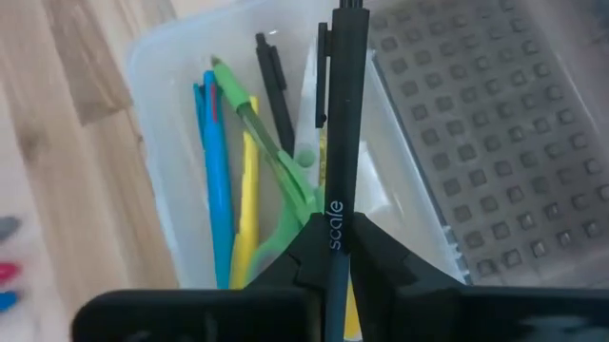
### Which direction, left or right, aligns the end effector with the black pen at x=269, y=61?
Left

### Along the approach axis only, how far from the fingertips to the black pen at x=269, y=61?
11.8 centimeters

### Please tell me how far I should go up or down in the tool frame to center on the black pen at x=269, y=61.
Up by 5.3 centimeters

